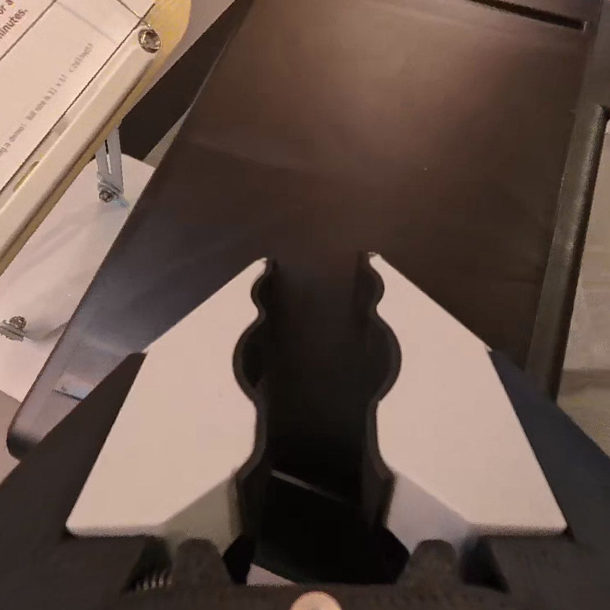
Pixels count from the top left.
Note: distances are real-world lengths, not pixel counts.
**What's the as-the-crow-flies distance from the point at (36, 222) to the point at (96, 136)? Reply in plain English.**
About 54 millimeters apart.

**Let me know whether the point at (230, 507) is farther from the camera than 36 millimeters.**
yep

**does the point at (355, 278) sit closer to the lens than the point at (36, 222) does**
yep

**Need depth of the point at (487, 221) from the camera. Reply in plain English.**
Its depth is about 160 millimeters.

